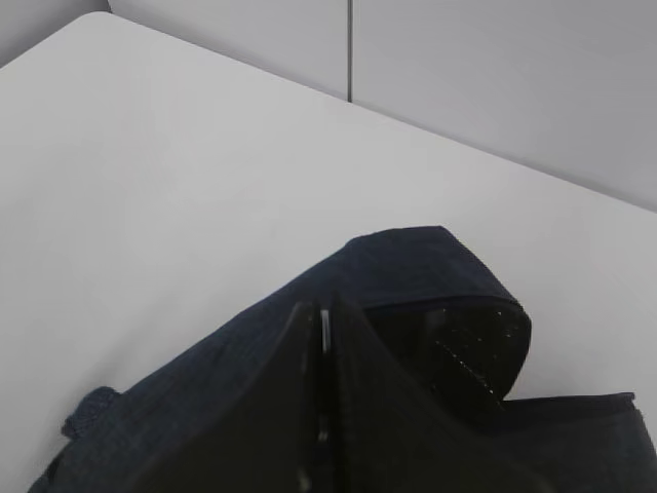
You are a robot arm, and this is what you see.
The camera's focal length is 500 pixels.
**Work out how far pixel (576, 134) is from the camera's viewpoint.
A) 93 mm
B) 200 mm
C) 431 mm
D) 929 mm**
C)

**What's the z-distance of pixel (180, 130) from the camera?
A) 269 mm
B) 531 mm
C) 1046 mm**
B)

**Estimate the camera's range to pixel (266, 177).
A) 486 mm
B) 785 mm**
A)

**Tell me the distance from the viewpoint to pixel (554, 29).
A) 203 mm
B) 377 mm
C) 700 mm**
B)

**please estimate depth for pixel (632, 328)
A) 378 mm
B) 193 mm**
A)

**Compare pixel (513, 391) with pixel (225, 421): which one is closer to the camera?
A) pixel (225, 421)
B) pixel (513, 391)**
A)

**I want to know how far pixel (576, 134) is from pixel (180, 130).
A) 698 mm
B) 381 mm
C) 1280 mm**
B)

